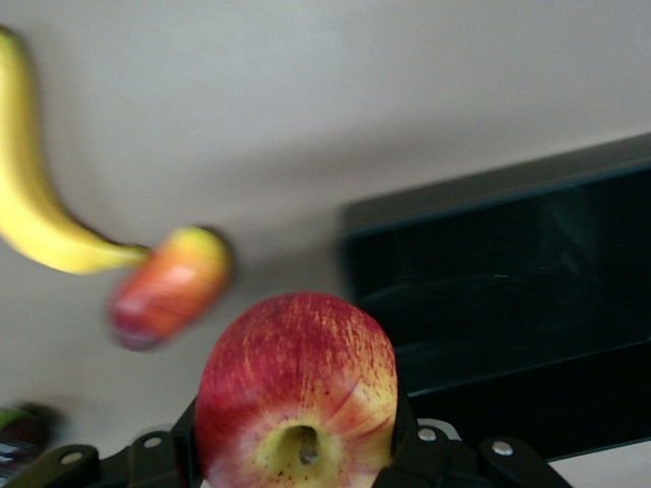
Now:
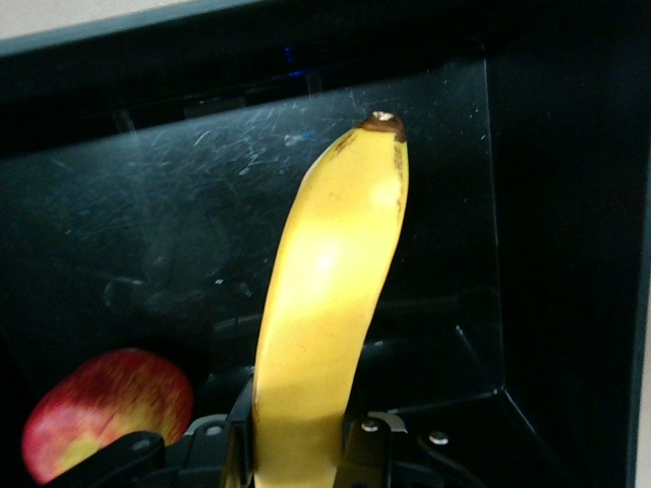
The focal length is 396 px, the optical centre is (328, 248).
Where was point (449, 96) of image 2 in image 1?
out of view
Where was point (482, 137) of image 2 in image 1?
out of view
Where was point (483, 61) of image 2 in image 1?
out of view
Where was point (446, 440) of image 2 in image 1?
on the gripper
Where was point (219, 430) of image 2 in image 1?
on the gripper
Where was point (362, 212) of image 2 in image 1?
out of view
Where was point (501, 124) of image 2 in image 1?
out of view
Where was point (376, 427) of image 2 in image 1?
on the gripper
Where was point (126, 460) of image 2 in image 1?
on the gripper
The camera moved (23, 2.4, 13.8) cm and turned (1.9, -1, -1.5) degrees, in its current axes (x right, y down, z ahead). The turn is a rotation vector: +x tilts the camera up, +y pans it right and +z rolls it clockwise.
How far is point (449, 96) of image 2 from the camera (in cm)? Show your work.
In image 1: out of view, so can't triangulate
Depth by eye ≈ 20.3 cm
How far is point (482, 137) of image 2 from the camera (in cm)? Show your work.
In image 1: out of view, so can't triangulate
Depth by eye ≈ 21.0 cm
